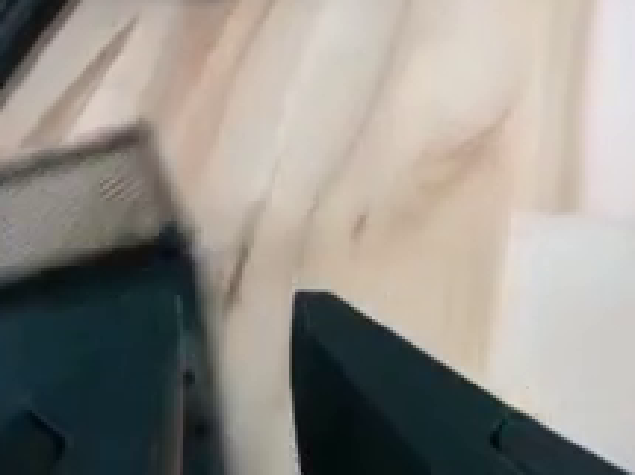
The surface at 252,143 — depth in metres?

Its depth is about 0.364 m.

The surface at 143,222 is how far from the camera in metres?

Roughly 0.334 m.

Give me the depth of the surface at 539,379. (in metres)

Looks like 0.270 m.

What's the depth of the surface at 533,464 in this frame in metres?

It's about 0.070 m away.

